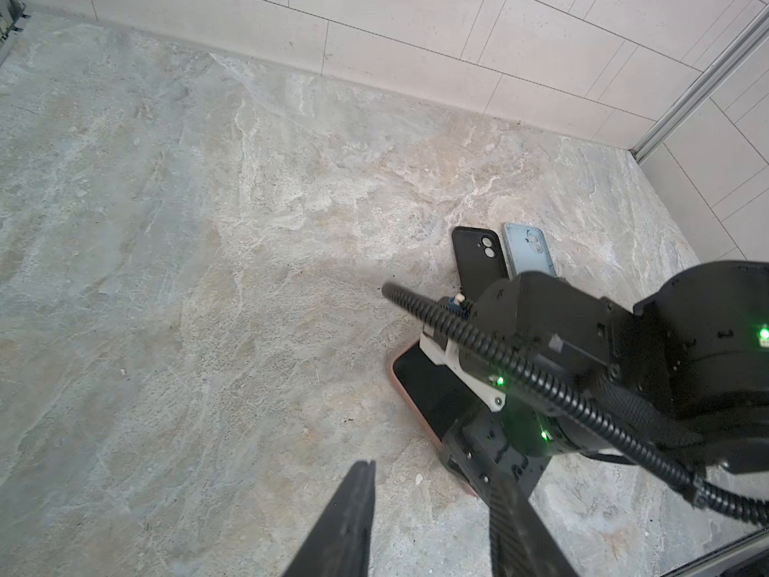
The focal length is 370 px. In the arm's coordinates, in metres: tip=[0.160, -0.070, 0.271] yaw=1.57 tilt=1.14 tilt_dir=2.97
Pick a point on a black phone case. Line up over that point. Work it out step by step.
Black phone case: pixel (483, 268)
Going straight down, the gripper lands at: (303, 540)
Error right in the image: about 0.184 m
Error up in the image: about 0.292 m
Image right, in the arm's axes = (cos(yaw), sin(yaw)) = (cos(1.57), sin(1.57)) = (0.001, 1.000)
Image up, in the arm's axes = (-sin(yaw), cos(yaw)) = (-1.000, 0.001)
Move = error right * image right + error up * image up = 0.184 * (0.001, 1.000) + 0.292 * (-1.000, 0.001) = (-0.292, 0.184) m
Target = tip + move = (0.160, -0.070) + (-0.292, 0.184) = (-0.132, 0.114) m
Distance to move = sqrt((-0.292)^2 + 0.184^2) = 0.345 m
Lined up already (within 0.02 m)? 0.345 >= 0.02, so no
